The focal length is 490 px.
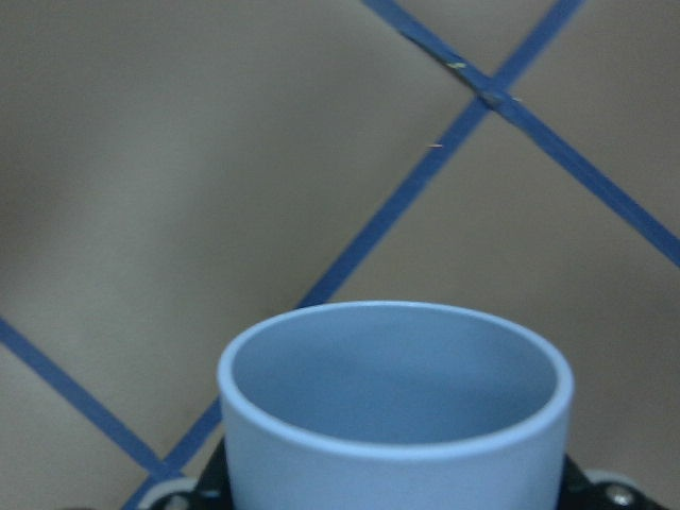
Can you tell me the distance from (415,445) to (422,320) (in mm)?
39

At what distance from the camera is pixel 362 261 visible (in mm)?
230

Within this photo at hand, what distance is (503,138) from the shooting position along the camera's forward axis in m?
0.227

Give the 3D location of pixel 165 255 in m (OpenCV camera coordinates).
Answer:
(-0.083, -0.001, 0.232)

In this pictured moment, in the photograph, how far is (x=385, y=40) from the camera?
0.745ft

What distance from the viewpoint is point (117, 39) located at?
229 millimetres

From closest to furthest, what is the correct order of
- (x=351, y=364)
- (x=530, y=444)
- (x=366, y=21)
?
(x=530, y=444)
(x=351, y=364)
(x=366, y=21)

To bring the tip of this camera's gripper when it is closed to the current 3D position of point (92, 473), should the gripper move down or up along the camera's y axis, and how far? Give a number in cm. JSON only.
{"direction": "down", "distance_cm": 4.6}

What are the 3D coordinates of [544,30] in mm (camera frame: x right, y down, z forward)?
(93, -104, 225)

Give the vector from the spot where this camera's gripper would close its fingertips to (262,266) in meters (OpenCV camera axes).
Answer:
(-0.049, -0.053, 0.071)

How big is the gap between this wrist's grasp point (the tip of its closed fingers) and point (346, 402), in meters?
0.019

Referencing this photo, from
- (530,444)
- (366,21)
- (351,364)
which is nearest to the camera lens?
(530,444)

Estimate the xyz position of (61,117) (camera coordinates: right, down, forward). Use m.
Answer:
(-0.132, -0.066, 0.231)

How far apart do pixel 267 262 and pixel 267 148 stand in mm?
53

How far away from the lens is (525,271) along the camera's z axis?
0.229 m

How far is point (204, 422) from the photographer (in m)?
0.233

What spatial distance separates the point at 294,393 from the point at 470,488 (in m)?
0.070

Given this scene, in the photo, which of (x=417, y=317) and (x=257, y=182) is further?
(x=257, y=182)

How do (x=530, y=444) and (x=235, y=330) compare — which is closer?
(x=530, y=444)

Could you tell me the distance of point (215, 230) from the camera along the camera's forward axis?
9.10 inches

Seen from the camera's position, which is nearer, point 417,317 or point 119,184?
point 417,317

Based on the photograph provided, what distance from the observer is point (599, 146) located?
0.743 ft

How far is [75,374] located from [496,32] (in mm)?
254

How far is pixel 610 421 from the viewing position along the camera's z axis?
23.0 centimetres

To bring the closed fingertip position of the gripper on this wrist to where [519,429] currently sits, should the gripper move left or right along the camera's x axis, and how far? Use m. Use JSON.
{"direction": "right", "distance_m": 0.024}

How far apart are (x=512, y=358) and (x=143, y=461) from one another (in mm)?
183

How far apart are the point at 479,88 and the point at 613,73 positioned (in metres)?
0.062
